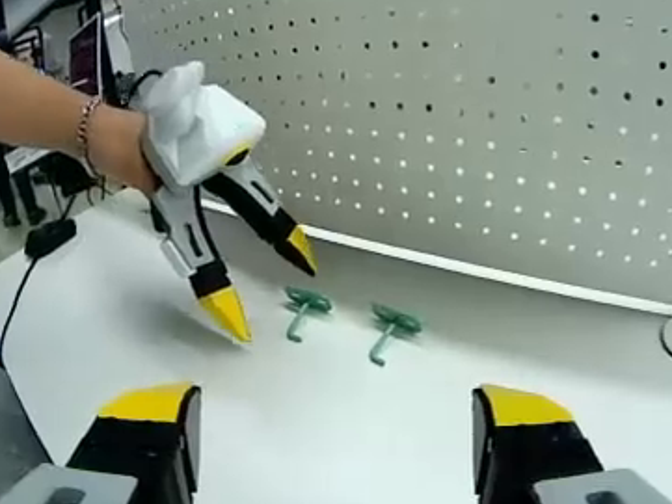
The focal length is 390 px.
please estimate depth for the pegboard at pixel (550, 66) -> approx. 8.7 in
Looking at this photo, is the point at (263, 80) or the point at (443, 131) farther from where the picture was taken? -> the point at (263, 80)
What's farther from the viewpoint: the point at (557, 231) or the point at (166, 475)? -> the point at (557, 231)
